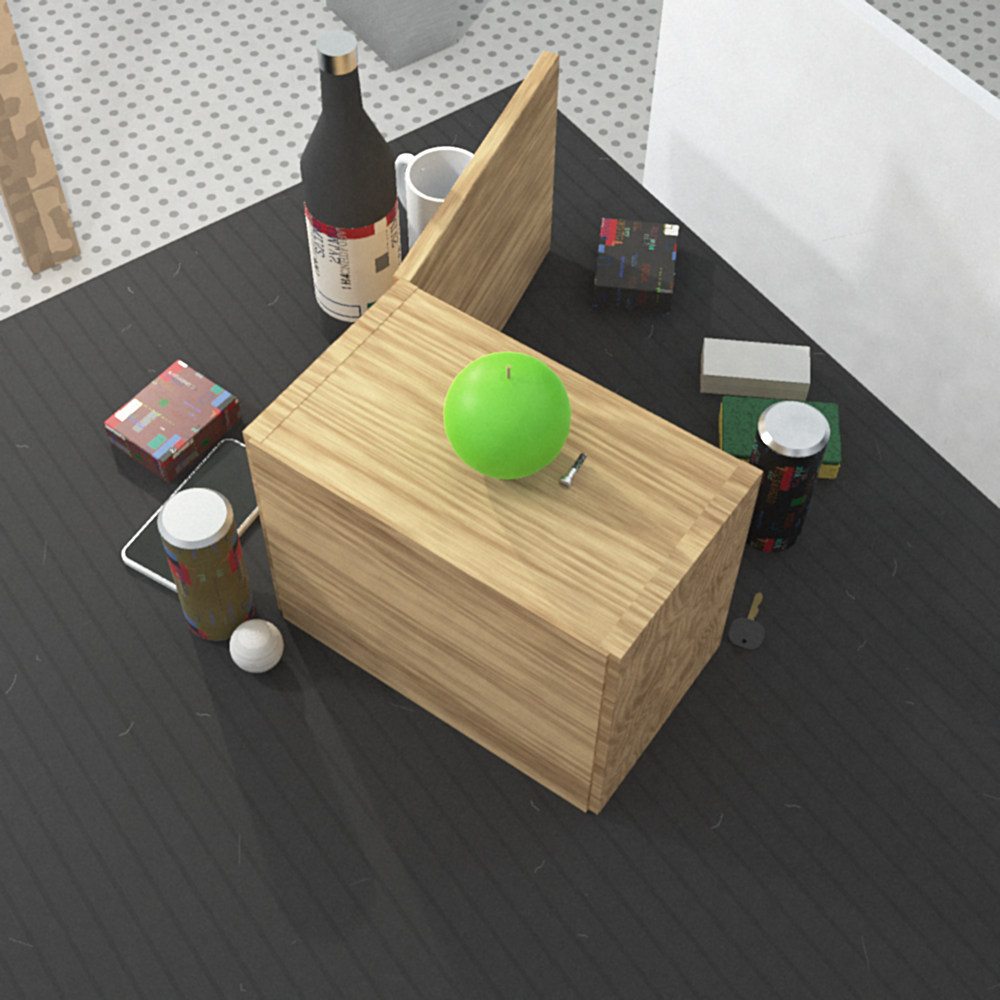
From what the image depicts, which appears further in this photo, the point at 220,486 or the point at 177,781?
the point at 220,486

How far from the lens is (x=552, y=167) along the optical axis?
52.61 inches

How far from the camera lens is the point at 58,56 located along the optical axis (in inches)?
118.11

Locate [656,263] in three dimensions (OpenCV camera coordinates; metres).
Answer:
(0.141, -0.213, 1.376)

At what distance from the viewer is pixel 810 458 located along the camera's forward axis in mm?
1126

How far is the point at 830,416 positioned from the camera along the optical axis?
1.279 metres

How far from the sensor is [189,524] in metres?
1.076

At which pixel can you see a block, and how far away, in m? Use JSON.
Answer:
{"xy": [755, 369], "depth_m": 1.310}

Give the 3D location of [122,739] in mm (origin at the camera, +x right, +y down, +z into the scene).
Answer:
(-278, 176, 1126)

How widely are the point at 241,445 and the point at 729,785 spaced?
0.487m

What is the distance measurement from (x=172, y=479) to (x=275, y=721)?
0.244 metres

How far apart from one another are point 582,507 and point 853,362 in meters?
0.775

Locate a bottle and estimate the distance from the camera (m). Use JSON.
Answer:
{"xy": [348, 194], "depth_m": 1.197}

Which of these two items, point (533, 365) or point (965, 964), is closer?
point (533, 365)

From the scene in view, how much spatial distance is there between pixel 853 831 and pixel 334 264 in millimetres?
605

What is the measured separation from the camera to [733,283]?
140.2 centimetres

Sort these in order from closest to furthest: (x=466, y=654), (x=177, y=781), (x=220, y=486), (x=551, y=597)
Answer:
(x=551, y=597) < (x=466, y=654) < (x=177, y=781) < (x=220, y=486)

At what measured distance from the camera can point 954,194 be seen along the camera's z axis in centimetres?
140.7

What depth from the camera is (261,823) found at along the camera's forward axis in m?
1.088
